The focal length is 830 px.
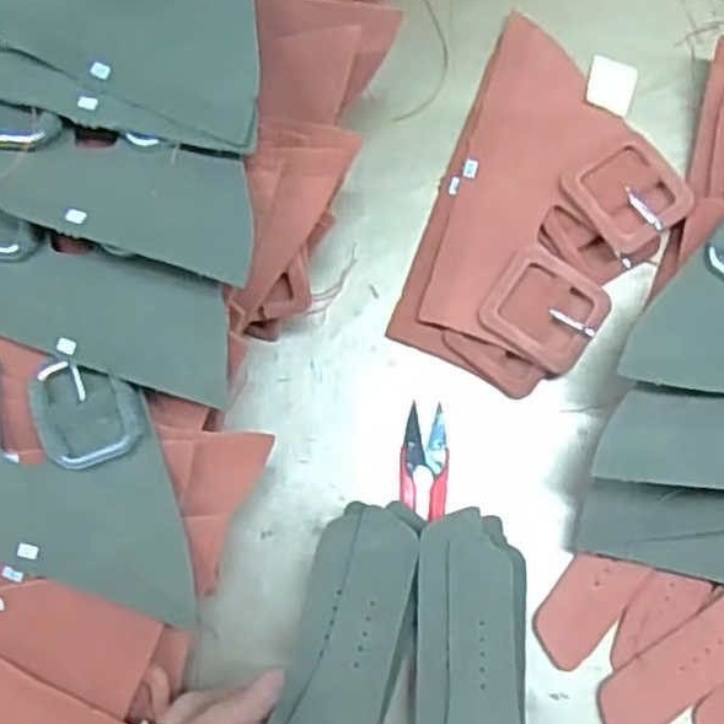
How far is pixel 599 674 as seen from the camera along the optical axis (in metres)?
0.373

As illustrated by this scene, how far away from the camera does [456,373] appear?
40.3 cm

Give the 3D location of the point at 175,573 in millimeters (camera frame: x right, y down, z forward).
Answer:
(-76, 87, 332)

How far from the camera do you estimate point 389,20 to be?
35.8cm

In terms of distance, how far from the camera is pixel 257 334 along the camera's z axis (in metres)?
0.408

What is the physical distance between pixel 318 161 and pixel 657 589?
0.244 m

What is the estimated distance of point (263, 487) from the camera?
399 mm

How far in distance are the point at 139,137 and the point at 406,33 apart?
162mm

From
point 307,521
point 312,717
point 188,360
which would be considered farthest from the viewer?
point 307,521

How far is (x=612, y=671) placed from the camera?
37.2 cm

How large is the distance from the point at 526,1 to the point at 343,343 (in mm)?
195

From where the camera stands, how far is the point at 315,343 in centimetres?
41.1

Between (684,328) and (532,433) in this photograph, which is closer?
(684,328)

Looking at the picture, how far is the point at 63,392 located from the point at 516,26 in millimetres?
283

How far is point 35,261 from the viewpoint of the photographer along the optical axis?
35.0 cm

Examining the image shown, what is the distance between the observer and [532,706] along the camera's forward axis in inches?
14.65

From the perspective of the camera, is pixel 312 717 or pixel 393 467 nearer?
pixel 312 717

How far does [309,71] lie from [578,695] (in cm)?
30.2

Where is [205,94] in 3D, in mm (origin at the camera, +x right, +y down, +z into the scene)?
(-61, -104, 339)

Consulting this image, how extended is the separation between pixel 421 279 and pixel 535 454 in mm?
102

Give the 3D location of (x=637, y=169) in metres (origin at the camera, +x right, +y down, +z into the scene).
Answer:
(0.132, -0.090, 0.403)

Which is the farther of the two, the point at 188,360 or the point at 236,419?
the point at 236,419

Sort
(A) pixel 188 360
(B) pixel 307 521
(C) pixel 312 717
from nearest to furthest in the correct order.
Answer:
1. (A) pixel 188 360
2. (C) pixel 312 717
3. (B) pixel 307 521
